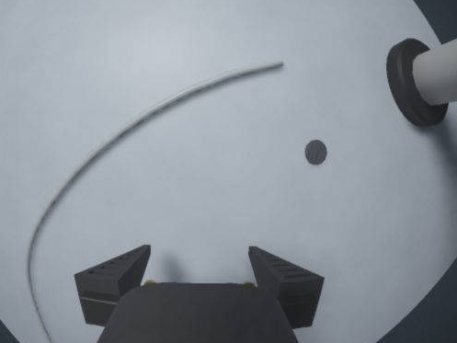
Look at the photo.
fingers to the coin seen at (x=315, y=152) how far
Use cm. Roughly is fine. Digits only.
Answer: 11
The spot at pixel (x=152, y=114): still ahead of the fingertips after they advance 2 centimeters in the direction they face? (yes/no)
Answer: Yes
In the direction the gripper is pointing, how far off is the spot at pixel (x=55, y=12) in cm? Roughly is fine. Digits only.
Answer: 4
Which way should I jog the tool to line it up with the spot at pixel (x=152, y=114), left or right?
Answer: left
